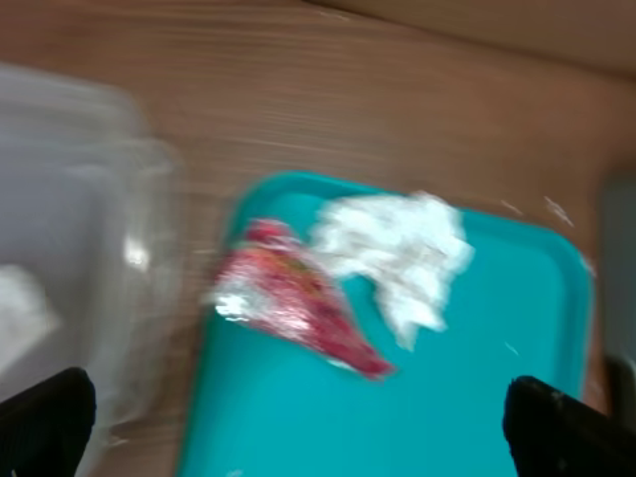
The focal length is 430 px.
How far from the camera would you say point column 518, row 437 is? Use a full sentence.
Point column 518, row 437 has a depth from the camera of 9.1 cm.
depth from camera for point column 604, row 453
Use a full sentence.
Point column 604, row 453 is at a depth of 6.7 cm.
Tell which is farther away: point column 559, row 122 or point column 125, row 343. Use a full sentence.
Of point column 559, row 122 and point column 125, row 343, the camera is farther from point column 559, row 122.
